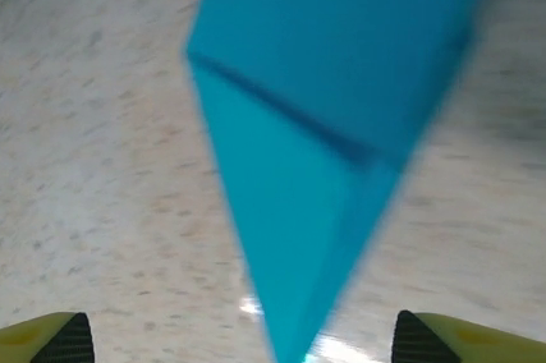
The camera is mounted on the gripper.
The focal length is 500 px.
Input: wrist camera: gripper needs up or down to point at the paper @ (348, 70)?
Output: up
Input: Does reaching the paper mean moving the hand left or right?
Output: right
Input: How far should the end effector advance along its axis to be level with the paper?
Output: 83mm
